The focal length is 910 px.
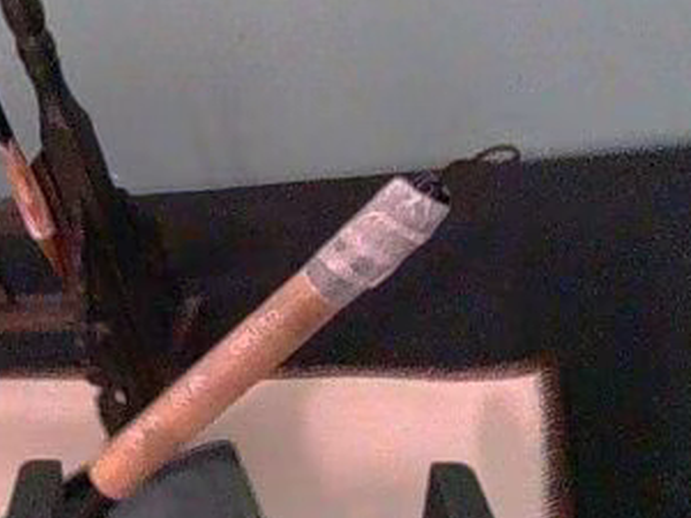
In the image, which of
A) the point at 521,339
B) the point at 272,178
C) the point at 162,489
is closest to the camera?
the point at 162,489

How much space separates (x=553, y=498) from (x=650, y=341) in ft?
0.27

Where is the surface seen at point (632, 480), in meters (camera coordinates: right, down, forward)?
(0.089, 0.070, 0.309)

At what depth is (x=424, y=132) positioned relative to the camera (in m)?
0.47

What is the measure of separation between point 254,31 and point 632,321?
0.737 feet

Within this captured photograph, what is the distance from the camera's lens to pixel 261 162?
19.71 inches

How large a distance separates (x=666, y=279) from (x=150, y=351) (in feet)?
0.67

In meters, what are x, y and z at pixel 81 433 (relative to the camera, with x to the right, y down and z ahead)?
(-0.109, 0.072, 0.366)

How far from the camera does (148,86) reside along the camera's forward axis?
1.582 ft

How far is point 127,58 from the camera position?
1.552 ft

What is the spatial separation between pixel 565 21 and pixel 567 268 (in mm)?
118

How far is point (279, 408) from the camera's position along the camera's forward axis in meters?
0.36

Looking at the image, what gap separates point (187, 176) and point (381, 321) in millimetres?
177

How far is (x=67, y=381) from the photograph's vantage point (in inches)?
15.43

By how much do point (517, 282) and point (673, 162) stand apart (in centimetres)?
10.6

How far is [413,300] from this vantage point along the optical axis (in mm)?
399

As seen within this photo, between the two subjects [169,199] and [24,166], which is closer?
[24,166]

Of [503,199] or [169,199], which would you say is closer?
[503,199]

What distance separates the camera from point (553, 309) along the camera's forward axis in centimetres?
37.7

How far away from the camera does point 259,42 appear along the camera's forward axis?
457mm

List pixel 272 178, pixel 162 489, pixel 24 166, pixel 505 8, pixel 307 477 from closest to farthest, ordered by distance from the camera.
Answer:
pixel 162 489, pixel 24 166, pixel 307 477, pixel 505 8, pixel 272 178

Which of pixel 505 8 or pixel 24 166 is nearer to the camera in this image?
pixel 24 166

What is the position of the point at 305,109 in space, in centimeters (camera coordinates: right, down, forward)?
(-2.2, -7.9, 47.7)
